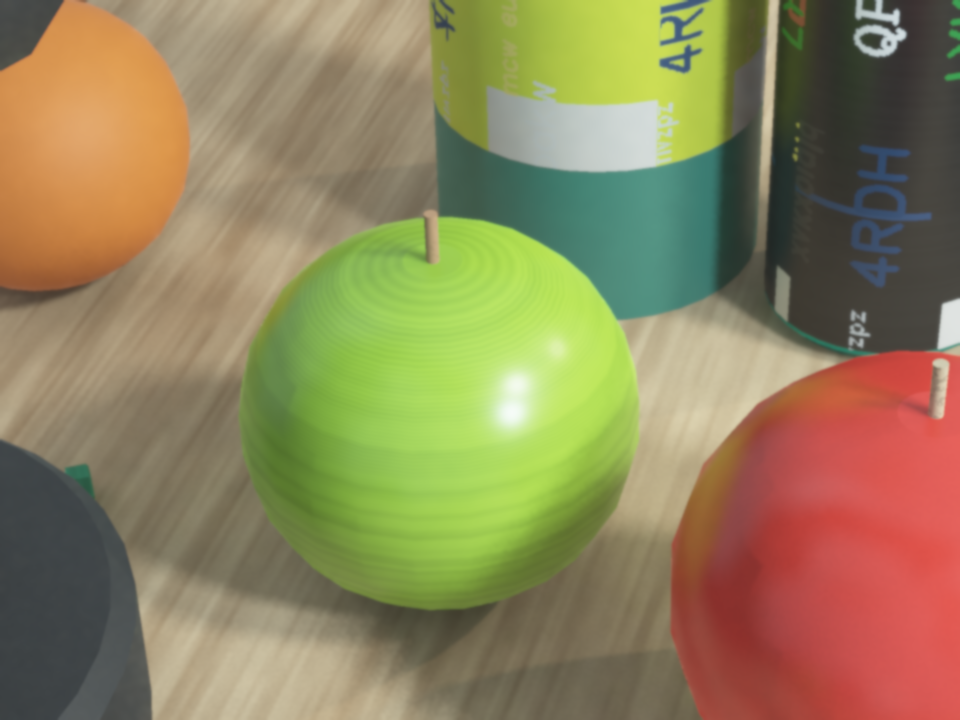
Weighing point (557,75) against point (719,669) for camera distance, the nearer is point (719,669).
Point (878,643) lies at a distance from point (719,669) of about 30 millimetres.
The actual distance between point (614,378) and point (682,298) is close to 107 millimetres.
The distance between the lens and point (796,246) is 519 millimetres.
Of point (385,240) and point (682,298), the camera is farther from point (682,298).
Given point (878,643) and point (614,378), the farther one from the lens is point (614,378).
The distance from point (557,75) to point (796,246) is 64 millimetres.
